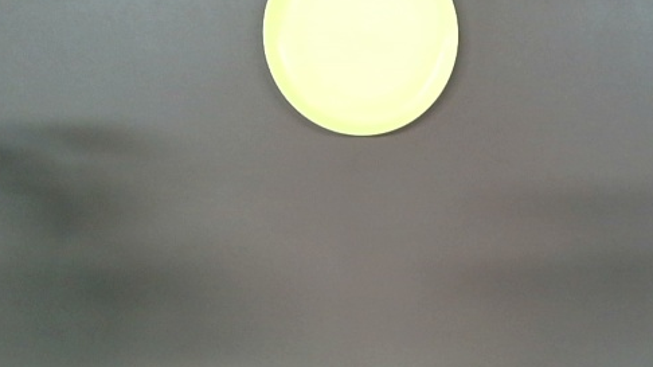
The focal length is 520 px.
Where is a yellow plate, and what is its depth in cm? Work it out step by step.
Location: (359, 27)
Opposite edges: (264, 34), (457, 34)
Size in the image = 457 - 264 = 193 px
Actual size ≈ 18.5 cm
Distance from the camera = focal length × actual size / size in the image = 520 × 18.5 / 193 = 49.8 cm
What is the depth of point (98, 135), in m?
0.53
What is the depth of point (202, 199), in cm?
54.6
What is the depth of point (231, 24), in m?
0.50
